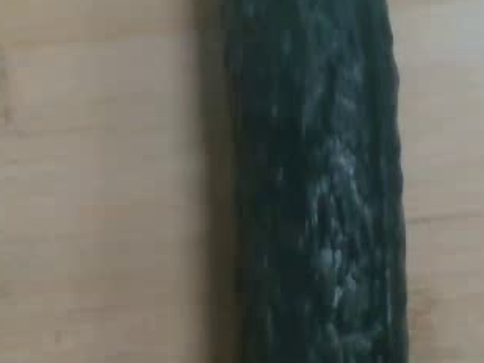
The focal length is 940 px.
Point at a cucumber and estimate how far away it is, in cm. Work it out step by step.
Location: (314, 79)
Edges: (238, 234), (402, 227)
Apparent size = sqrt((402 - 238)^2 + (234 - 227)^2) = 164 px
True size: about 3.4 cm
Depth = focal length * true size / apparent size = 940 * 3.4 / 164 = 19.5 cm
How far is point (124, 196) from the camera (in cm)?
23.5
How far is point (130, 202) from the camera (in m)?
0.23
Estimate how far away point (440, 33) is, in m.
0.24
